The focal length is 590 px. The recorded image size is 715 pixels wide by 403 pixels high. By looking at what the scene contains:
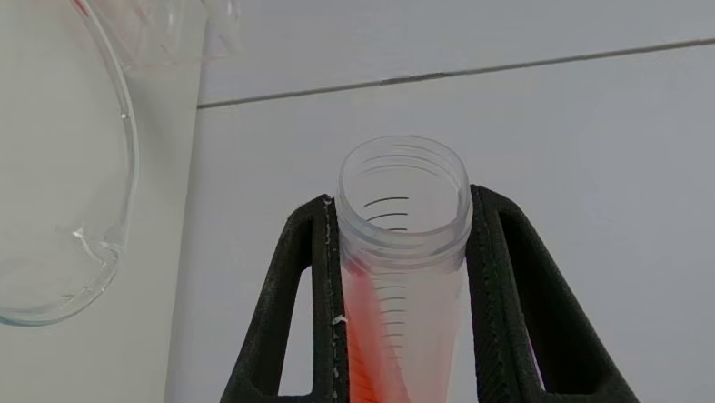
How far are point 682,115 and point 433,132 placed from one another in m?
0.163

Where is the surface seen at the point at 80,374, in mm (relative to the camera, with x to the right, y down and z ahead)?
(-136, 85, 283)

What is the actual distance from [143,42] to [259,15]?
177 millimetres

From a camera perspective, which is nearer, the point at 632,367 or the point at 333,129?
the point at 632,367

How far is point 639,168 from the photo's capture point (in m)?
0.383

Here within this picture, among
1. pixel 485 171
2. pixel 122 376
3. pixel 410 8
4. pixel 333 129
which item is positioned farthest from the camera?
pixel 410 8

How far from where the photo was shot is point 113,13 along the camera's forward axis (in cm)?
31.9

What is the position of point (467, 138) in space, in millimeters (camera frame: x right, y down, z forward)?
(76, -43, 416)

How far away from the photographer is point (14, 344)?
0.243 meters

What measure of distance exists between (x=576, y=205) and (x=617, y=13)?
0.154 metres

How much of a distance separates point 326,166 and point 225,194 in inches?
3.01

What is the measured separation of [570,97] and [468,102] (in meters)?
0.069

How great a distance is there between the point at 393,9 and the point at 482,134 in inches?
5.27

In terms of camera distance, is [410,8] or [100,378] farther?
[410,8]

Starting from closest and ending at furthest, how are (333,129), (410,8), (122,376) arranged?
(122,376), (333,129), (410,8)

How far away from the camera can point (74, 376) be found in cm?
28.0

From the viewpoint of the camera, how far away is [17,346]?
245mm

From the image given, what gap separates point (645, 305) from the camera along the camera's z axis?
347 millimetres

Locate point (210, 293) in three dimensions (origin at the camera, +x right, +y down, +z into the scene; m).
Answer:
(-0.100, 0.063, 0.399)

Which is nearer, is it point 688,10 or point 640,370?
point 640,370

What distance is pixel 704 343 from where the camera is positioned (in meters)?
0.332

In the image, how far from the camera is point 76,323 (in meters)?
0.287

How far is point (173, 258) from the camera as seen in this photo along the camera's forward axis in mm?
397
